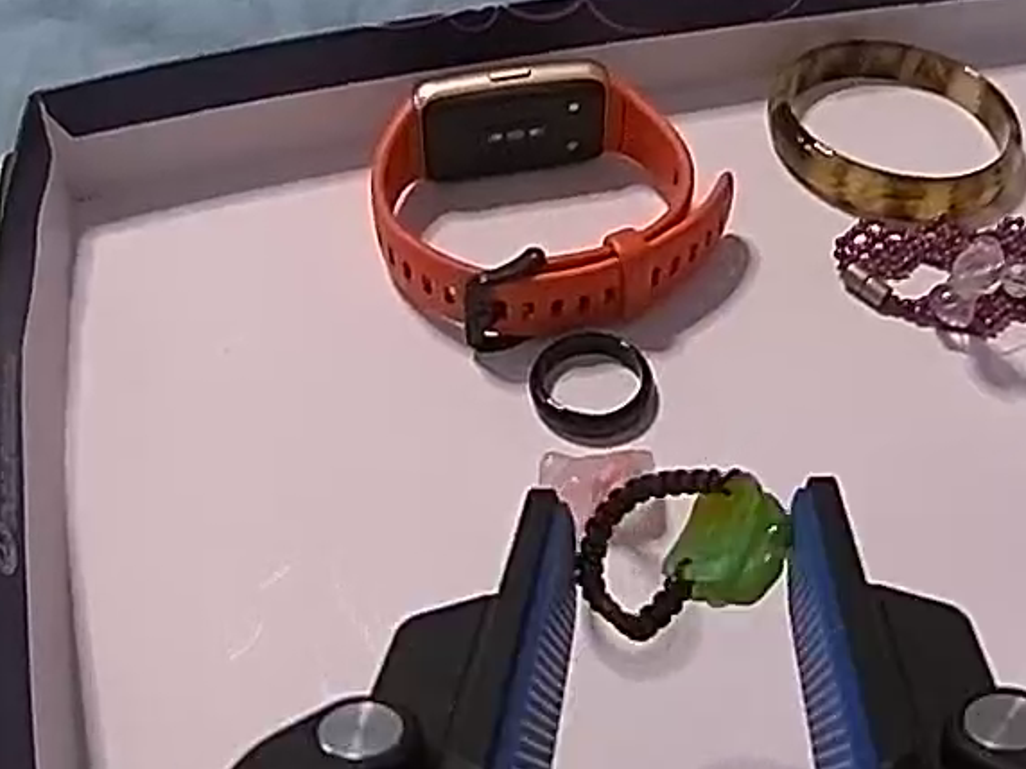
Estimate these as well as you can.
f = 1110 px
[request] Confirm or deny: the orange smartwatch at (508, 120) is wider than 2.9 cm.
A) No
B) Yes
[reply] B)
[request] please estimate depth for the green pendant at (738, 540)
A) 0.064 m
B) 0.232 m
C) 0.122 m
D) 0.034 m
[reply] C)
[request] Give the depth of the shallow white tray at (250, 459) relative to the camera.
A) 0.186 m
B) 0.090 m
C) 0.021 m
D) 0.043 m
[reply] A)
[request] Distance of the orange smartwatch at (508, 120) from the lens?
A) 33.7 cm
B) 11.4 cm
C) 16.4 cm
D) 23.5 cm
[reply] D)
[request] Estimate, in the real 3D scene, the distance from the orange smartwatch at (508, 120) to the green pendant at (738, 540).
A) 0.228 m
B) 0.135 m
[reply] B)
